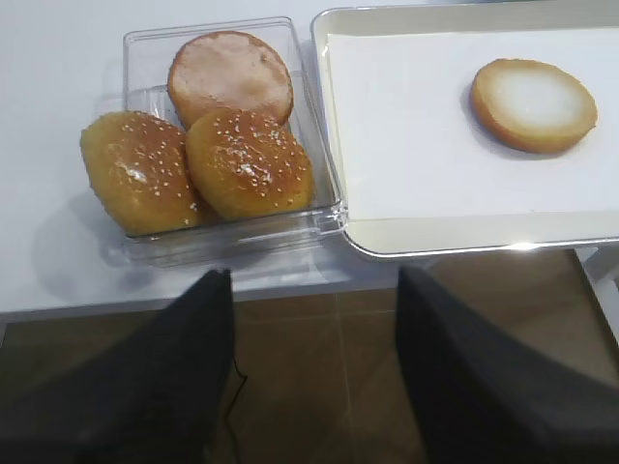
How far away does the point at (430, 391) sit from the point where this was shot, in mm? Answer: 95 millimetres, roughly.
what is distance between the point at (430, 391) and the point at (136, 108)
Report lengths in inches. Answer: 14.4 inches
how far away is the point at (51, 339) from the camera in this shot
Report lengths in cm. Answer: 114.7 centimetres.
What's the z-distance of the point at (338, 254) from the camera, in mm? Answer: That's 328 millimetres.
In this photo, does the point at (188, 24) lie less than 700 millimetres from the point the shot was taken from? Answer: Yes
